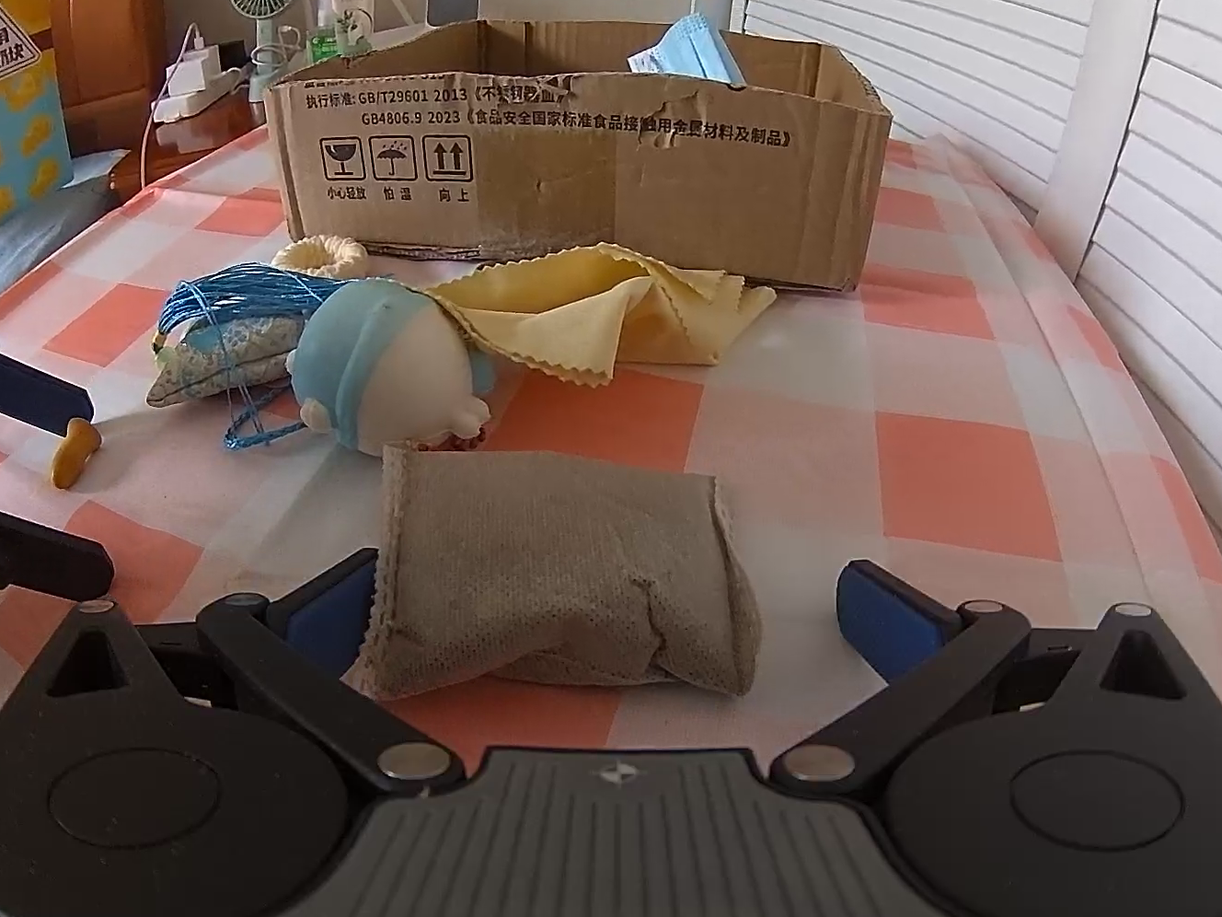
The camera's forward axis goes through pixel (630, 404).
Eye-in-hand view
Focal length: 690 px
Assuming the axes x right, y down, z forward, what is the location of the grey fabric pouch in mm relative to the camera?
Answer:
(-10, 35, 131)
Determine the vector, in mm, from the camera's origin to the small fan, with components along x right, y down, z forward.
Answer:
(-449, -511, 680)
